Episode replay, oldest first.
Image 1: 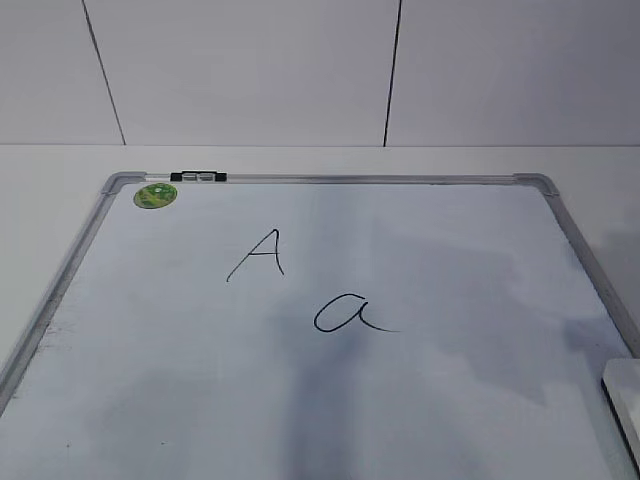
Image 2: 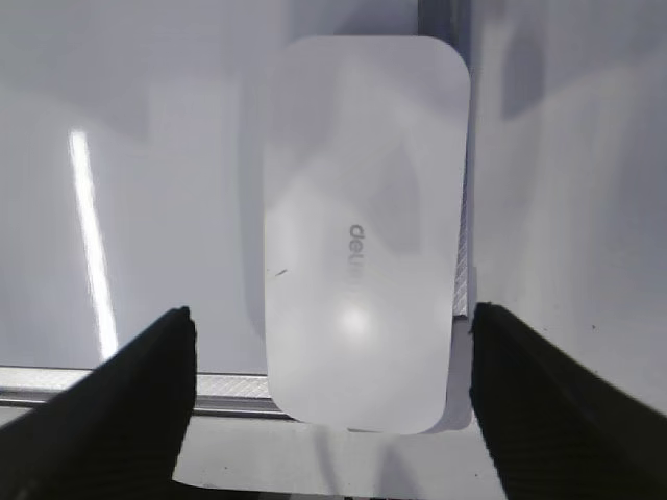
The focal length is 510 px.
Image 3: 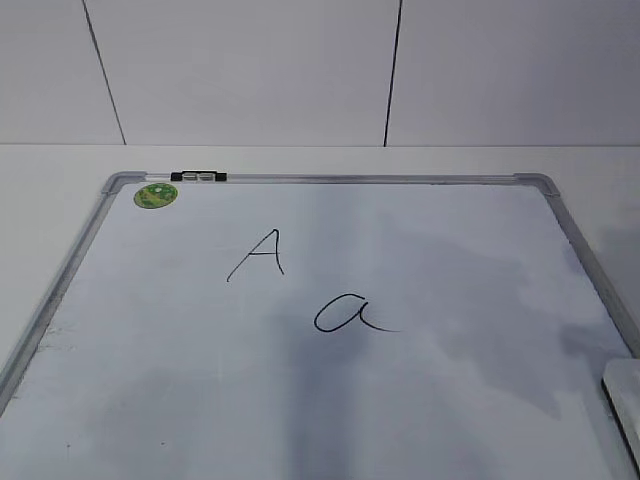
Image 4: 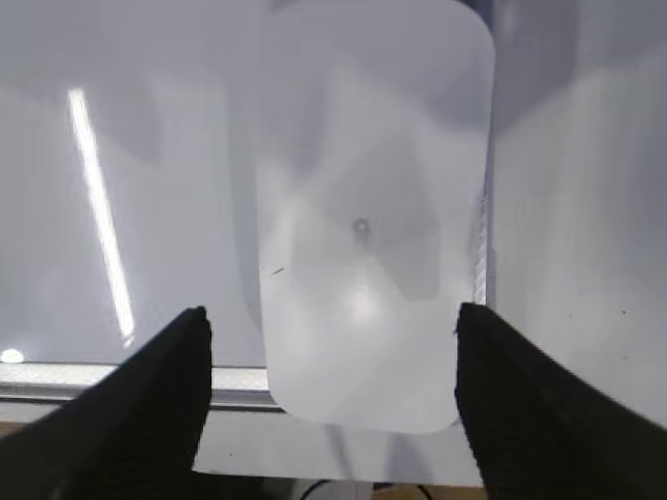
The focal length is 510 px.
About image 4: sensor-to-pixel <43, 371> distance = 214 mm
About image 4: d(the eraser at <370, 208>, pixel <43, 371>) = 166 mm
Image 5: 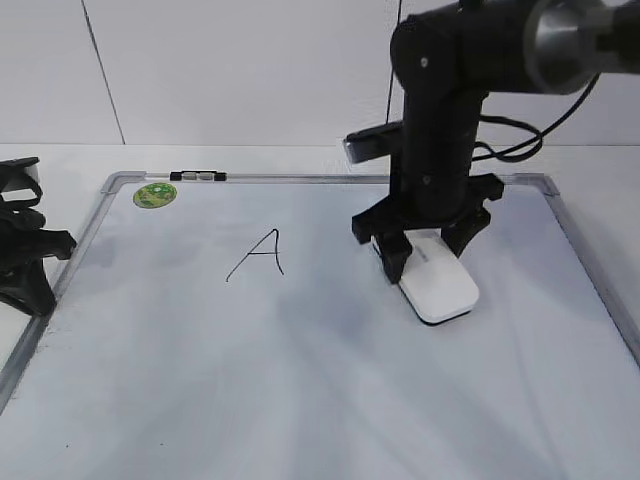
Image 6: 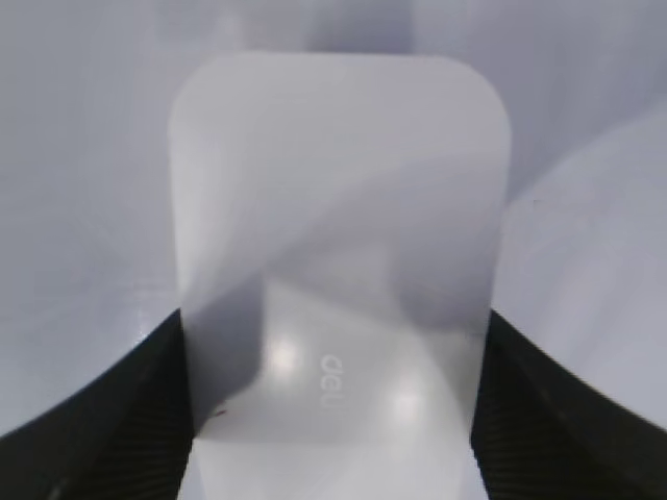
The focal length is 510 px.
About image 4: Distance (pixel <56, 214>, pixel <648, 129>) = 207 mm
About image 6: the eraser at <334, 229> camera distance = 96 mm
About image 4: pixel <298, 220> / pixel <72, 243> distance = 109 mm
